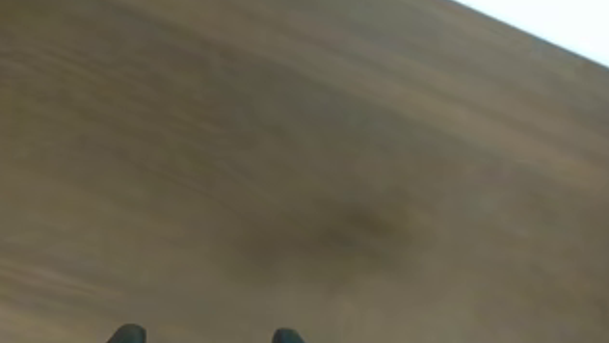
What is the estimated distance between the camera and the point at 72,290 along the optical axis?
0.47m

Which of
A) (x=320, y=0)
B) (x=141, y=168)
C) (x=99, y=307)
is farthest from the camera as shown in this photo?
(x=320, y=0)

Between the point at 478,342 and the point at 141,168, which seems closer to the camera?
the point at 141,168

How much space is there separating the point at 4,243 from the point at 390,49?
0.40 m

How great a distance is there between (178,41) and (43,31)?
0.12 metres

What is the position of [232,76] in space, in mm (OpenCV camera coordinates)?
(-67, -87, 566)

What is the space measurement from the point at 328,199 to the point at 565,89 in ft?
1.00

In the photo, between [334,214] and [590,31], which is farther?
[590,31]

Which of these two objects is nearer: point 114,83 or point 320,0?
point 114,83

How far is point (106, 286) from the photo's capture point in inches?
19.01

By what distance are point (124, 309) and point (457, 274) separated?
0.983ft

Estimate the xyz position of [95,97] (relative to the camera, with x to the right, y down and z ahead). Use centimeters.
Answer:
(-18.0, -6.3, 51.7)

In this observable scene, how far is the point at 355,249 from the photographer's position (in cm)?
56.5

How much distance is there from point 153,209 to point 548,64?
1.477 ft

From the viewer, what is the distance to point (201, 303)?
1.659ft

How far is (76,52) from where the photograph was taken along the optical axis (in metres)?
0.52

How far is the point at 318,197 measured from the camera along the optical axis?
1.855 feet

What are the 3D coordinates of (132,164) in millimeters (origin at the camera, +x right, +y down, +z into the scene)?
(-146, -6, 514)

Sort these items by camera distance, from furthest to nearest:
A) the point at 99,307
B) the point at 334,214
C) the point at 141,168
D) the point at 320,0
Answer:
the point at 320,0 > the point at 334,214 > the point at 141,168 > the point at 99,307

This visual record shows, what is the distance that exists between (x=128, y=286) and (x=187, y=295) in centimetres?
4.9

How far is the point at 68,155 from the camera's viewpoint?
49.7 centimetres

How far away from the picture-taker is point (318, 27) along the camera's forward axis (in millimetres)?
612

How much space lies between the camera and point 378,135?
1.980 ft
